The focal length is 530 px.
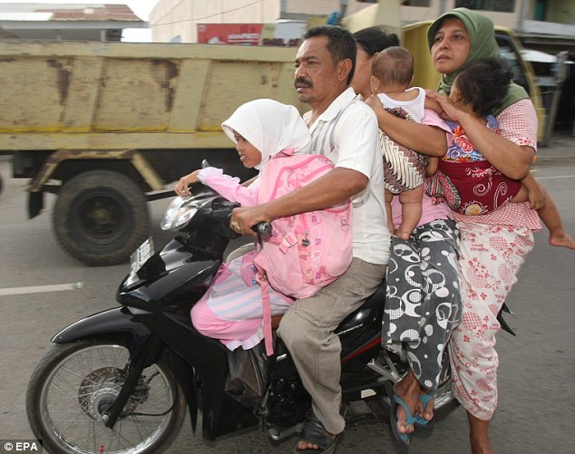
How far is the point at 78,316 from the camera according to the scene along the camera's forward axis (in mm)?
3816

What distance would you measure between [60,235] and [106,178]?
657 mm

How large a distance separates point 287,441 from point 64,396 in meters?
1.01

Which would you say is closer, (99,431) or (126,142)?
(99,431)

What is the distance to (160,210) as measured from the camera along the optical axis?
6840 mm

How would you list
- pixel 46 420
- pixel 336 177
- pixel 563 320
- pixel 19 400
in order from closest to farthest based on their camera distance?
pixel 336 177, pixel 46 420, pixel 19 400, pixel 563 320

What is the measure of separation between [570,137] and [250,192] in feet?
57.4

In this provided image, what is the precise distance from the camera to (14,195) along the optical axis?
7.62 meters

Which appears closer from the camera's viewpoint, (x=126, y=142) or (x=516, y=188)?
(x=516, y=188)

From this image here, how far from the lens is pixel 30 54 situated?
4.41 m

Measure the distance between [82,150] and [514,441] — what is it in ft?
13.0

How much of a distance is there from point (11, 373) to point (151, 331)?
1.49 m

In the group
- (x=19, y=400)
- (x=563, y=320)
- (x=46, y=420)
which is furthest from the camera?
(x=563, y=320)

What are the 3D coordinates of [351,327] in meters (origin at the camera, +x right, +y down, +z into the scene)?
(0.26, 0.40, 2.13)

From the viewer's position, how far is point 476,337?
86.2 inches

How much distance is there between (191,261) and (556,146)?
1504cm

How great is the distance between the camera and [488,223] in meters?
2.29

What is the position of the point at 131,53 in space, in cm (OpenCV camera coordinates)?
(-134, -150, 458)

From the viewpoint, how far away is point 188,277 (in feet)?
6.67

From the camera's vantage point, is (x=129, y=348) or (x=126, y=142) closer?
(x=129, y=348)

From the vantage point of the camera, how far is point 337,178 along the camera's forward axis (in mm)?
1856

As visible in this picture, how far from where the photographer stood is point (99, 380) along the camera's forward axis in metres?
2.23

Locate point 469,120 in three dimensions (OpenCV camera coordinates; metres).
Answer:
(0.71, -0.42, 2.07)
